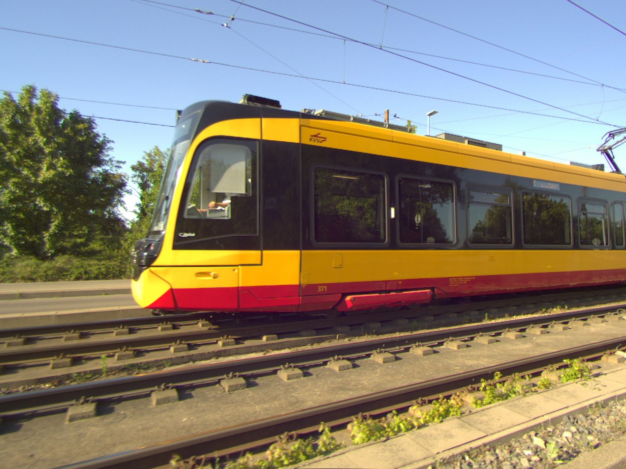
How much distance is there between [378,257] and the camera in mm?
6630

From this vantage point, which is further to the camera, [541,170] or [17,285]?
[17,285]

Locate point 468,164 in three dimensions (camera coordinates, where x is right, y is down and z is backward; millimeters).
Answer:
(3200, -1389, -7792)

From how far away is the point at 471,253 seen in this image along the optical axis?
770 cm

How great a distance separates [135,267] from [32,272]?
299 cm

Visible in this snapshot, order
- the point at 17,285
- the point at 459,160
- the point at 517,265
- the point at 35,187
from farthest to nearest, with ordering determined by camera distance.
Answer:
1. the point at 35,187
2. the point at 17,285
3. the point at 517,265
4. the point at 459,160

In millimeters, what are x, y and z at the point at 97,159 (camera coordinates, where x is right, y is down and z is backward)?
(-7841, -2631, -14486)

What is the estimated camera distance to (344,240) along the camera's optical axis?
251 inches

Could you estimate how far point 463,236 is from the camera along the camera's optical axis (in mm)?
7600

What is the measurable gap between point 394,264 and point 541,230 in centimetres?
834

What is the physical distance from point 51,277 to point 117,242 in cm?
1246

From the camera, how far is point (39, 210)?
45.8ft

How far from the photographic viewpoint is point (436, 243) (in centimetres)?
710

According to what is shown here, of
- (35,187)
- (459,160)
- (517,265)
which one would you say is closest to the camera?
(459,160)

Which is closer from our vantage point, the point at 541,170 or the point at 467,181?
the point at 467,181

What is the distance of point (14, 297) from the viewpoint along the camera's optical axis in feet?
34.8

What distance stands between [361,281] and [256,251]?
1.86m

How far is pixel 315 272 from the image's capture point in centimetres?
608

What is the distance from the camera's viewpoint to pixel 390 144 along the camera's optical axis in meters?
6.83

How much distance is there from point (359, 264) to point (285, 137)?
232cm

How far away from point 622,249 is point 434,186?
19.3ft

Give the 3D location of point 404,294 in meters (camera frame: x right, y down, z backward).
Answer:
(1.66, 1.05, -6.88)

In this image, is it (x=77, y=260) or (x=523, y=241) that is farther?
(x=77, y=260)
